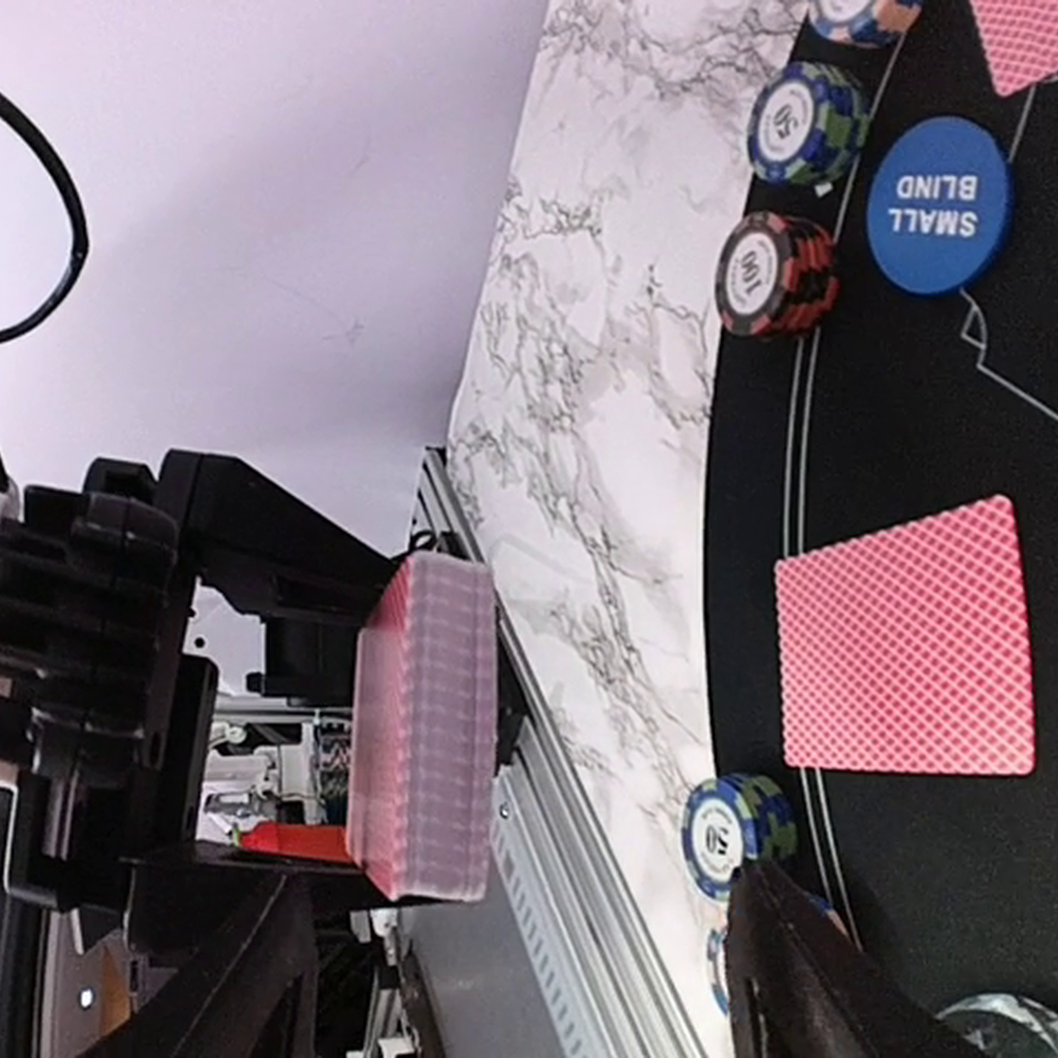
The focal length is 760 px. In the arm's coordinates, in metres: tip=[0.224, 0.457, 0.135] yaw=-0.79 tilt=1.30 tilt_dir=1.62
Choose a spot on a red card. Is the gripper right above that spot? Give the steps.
Red card: pixel (1034, 38)
Where the gripper would land: (1025, 799)
Offset right in the picture ≈ 0.052 m
Offset up in the picture ≈ 0.171 m
Picture right, in the arm's axes = (cos(yaw), sin(yaw)) = (cos(-0.79), sin(-0.79)) = (0.704, -0.710)
Picture up, in the arm's axes = (-sin(yaw), cos(yaw)) = (0.710, 0.704)
Move = offset right · picture right + offset up · picture up = 0.052 · (0.704, -0.710) + 0.171 · (0.710, 0.704) = (0.158, 0.083) m
Goal = tip + move = (0.224, 0.457) + (0.158, 0.083) = (0.382, 0.540) m
Distance to move = √(0.158² + 0.083²) = 0.178 m
Lined up (within 0.02 m)? 0.178 ≥ 0.02, so no
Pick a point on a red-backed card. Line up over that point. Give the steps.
Red-backed card: pixel (902, 622)
Where the gripper would land: (1025, 799)
Offset right in the picture ≈ -0.035 m
Offset up in the picture ≈ 0.044 m
Picture right, in the arm's axes = (cos(yaw), sin(yaw)) = (cos(-0.79), sin(-0.79)) = (0.704, -0.710)
Picture up, in the arm's axes = (-sin(yaw), cos(yaw)) = (0.710, 0.704)
Move = offset right · picture right + offset up · picture up = -0.035 · (0.704, -0.710) + 0.044 · (0.710, 0.704) = (0.007, 0.056) m
Goal = tip + move = (0.224, 0.457) + (0.007, 0.056) = (0.231, 0.513) m
Distance to move = √(0.007² + 0.056²) = 0.056 m
Lined up before moving (within 0.02 m)? 0.056 ≥ 0.02, so no
